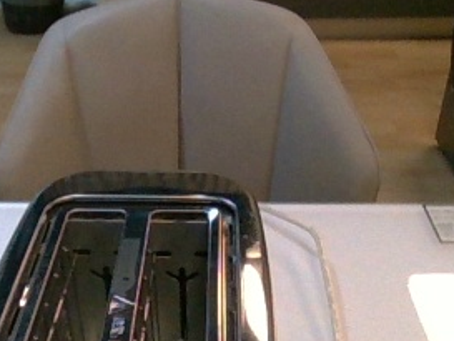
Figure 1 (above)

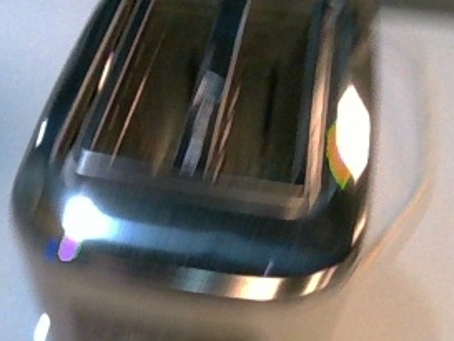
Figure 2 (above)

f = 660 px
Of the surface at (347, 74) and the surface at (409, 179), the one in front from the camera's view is the surface at (347, 74).
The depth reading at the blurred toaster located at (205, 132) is 296 mm.
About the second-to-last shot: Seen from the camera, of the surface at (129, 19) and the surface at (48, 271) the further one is the surface at (129, 19).
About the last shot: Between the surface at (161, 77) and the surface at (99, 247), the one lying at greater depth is the surface at (161, 77).
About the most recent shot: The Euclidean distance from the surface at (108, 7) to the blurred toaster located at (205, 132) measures 114 mm.
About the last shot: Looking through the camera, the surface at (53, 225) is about 257 mm away.
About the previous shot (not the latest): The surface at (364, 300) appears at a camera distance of 630 mm.
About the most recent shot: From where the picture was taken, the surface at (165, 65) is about 377 mm away.
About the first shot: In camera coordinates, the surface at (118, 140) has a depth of 902 mm.
